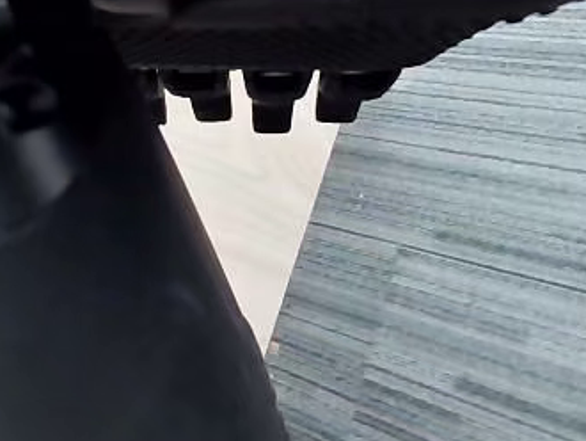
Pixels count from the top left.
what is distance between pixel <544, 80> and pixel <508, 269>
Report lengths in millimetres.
216mm
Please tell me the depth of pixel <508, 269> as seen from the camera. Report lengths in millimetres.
599mm
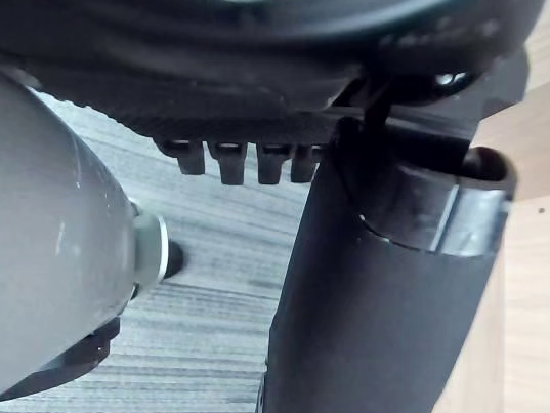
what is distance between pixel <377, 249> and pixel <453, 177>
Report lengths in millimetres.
13mm
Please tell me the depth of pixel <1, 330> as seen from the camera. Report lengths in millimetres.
60mm
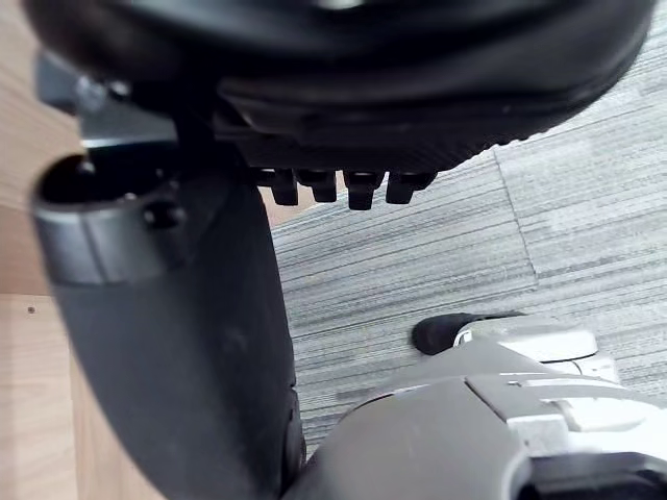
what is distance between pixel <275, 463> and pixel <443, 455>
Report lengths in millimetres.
37mm
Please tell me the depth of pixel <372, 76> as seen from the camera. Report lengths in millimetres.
46mm
